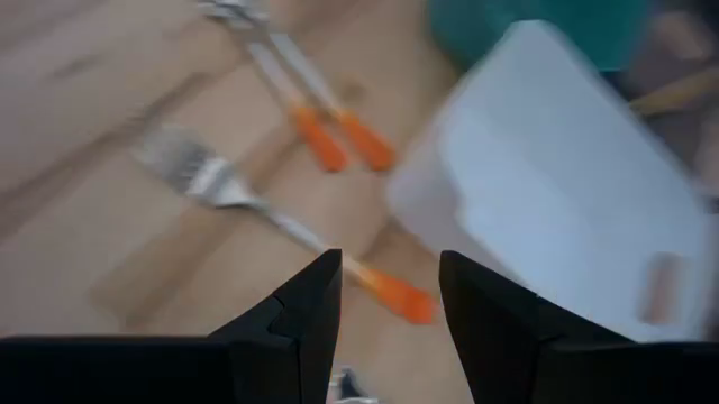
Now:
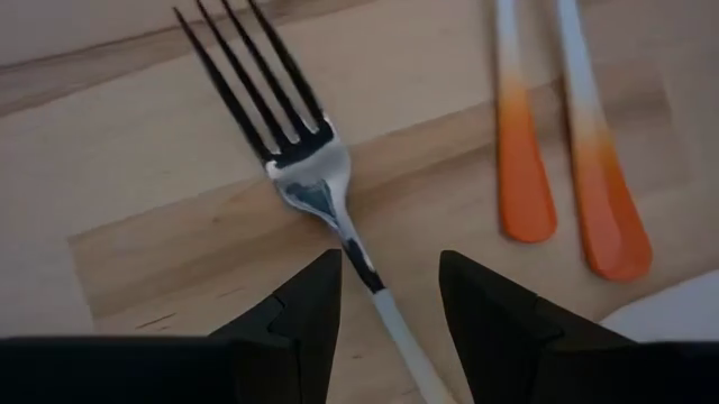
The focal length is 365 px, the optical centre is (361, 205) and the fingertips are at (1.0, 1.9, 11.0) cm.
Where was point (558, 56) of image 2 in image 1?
[304, 85]
